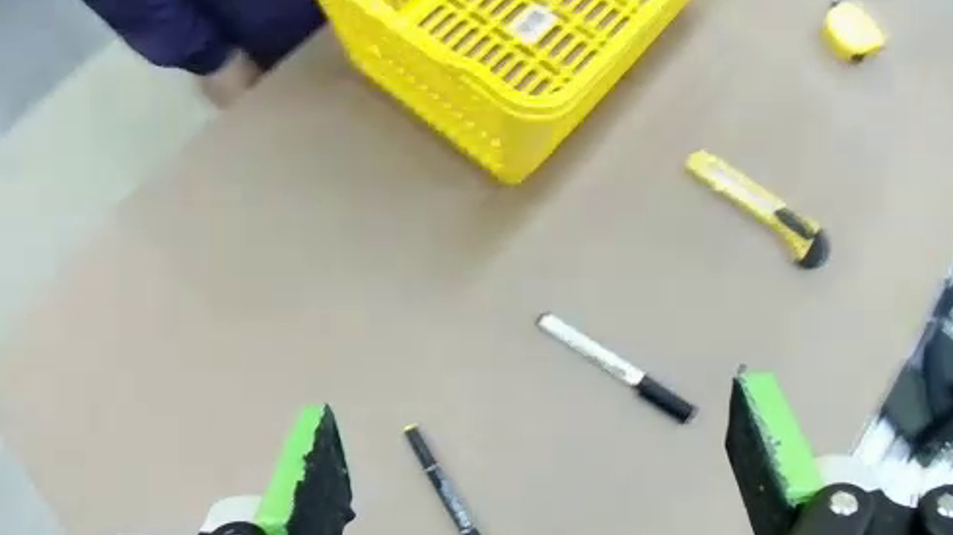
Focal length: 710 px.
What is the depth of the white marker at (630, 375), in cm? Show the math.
True size ≈ 13.8 cm
Edge pixels: (542, 316), (692, 417)
Size in pixels = sqrt((692 - 542)^2 + (417 - 316)^2) = 181 px
Distance from the camera = focal length * true size / size in pixels = 710 * 13.8 / 181 = 54.1 cm
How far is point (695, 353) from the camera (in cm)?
52.1
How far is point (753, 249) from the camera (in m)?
0.56
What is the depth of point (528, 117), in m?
0.39
